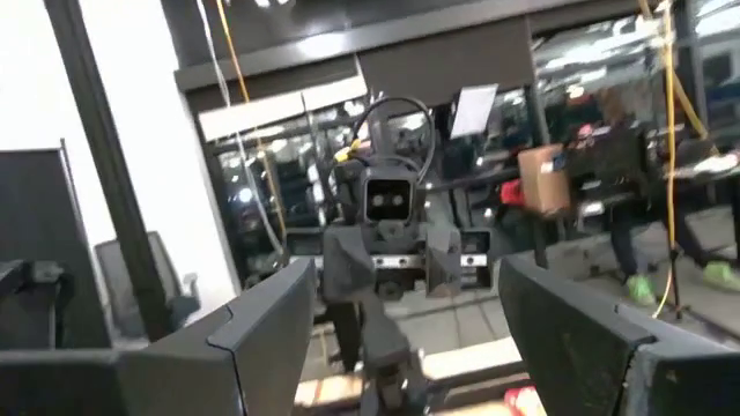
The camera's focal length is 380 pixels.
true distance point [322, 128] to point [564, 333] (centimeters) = 368
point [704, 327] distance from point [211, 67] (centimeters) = 416
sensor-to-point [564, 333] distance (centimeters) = 7
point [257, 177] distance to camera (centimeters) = 376
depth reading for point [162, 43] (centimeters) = 351
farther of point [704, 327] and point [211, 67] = point [211, 67]
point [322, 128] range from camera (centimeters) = 362
